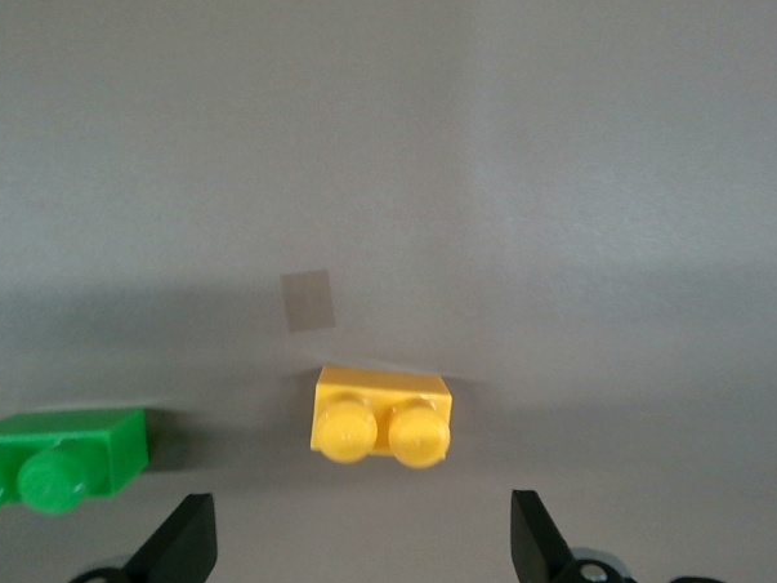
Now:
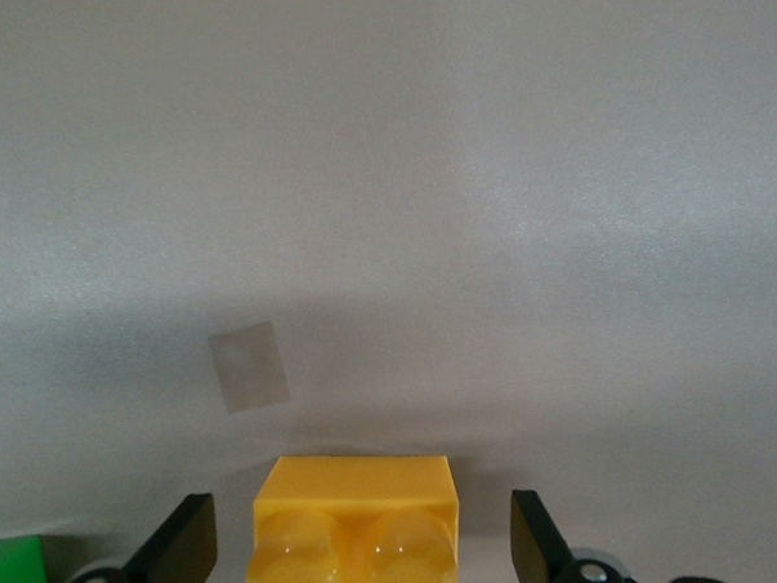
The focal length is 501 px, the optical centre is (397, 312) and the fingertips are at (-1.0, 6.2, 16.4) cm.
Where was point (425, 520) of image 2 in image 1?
[428, 406]
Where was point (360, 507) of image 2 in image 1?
[386, 395]
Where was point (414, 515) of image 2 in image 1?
[420, 403]
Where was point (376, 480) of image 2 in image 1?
[395, 383]
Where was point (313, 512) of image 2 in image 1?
[355, 396]
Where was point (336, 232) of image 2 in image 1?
[380, 211]
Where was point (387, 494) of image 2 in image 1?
[404, 390]
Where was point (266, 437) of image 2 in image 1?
[315, 352]
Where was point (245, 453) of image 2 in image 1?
[299, 362]
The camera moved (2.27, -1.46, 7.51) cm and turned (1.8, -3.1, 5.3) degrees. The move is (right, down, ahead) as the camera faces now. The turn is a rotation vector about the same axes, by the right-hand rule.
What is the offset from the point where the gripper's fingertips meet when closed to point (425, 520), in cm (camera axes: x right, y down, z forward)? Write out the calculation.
Same point in image 1: (428, 406)
Lens distortion: small
Corrected for the turn = (428, 406) rotated by (-1.8, 3.1, -5.3) degrees = (465, 418)
Disparity in y = 418 - 520 = -102 px
Pixels from centre = 418 - 312 = 106 px
Depth = (focal length * move down - pixels from centre * move ahead) / disparity = (501 * (-1.46) - 106 * 7.51) / (-102) = (-731.46 - 796.06) / (-102) = -1527.52 / (-102) = 15.0 cm
Right of the camera = (x - centre x) * depth / focal length = (425 - 397) * 15.0 / 501 = 0.8 cm
Down from the camera = (y - centre y) * depth / focal length = (520 - 312) * 15.0 / 501 = 6.2 cm
From the fingertips = (right, down, depth) - fingertips = (0.8, 6.2, 15.0) - (-1.0, 6.2, 16.4) = (1.8, 0.0, -1.4) cm
Between the fingers? yes
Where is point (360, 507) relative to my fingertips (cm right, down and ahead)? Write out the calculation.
Same point in image 1: (386, 395)
Lens distortion: small
Corrected for the turn = (386, 395) rotated by (-1.8, 3.1, -5.3) degrees = (422, 411)
Disparity in y = 411 - 507 = -96 px
Pixels from centre = 411 - 312 = 99 px
Depth = (focal length * move down - pixels from centre * move ahead) / disparity = (501 * (-1.46) - 99 * 7.51) / (-96) = (-731.46 - 743.49) / (-96) = -1474.95 / (-96) = 15.4 cm
Right of the camera = (x - centre x) * depth / focal length = (360 - 397) * 15.4 / 501 = -1.1 cm
Down from the camera = (y - centre y) * depth / focal length = (507 - 312) * 15.4 / 501 = 6.0 cm
From the fingertips = (right, down, depth) - fingertips = (-1.1, 6.0, 15.4) - (-1.0, 6.2, 16.4) = (-0.1, -0.2, -1.0) cm
Between the fingers? yes
